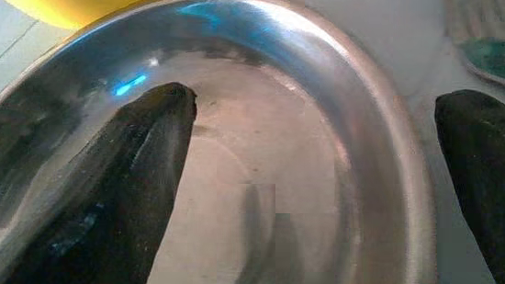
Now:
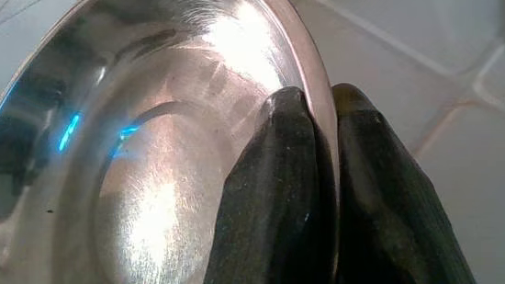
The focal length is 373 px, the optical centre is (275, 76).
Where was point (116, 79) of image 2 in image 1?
out of view
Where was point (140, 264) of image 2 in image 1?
out of view
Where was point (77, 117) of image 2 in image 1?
out of view
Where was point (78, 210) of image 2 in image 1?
out of view
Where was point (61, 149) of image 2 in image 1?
out of view
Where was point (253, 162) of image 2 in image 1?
on the gripper
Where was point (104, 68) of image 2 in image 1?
out of view
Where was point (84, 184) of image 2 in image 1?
out of view
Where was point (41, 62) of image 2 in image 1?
out of view
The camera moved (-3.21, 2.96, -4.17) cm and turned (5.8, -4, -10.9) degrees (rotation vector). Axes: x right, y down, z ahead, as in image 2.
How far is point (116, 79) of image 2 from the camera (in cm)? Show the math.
Same point in image 1: out of view, so can't triangulate
Estimated depth ≈ 16.7 cm
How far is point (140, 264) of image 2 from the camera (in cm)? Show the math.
Same point in image 1: out of view, so can't triangulate
Estimated depth ≈ 12.4 cm
